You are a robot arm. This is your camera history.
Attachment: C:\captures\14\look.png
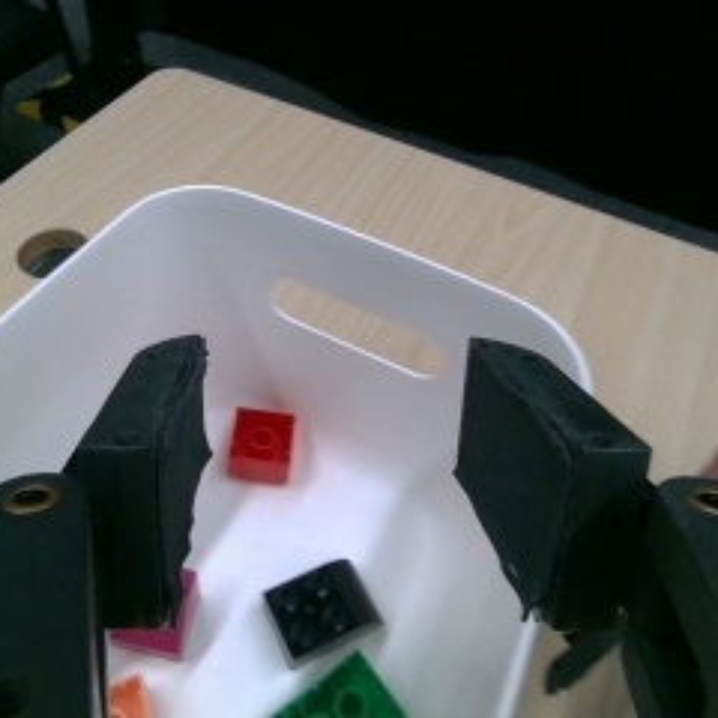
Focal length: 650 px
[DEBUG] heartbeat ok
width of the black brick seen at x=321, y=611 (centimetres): 4.1
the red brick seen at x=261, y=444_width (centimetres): 3.2
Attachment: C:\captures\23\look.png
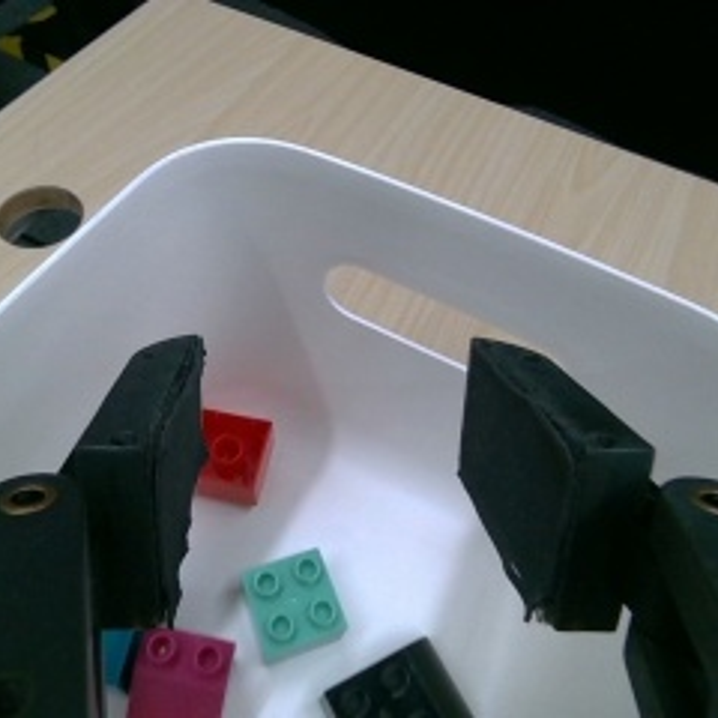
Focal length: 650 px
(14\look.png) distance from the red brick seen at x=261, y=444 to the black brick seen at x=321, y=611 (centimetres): 8.8
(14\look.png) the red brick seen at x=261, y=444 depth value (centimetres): 33.4
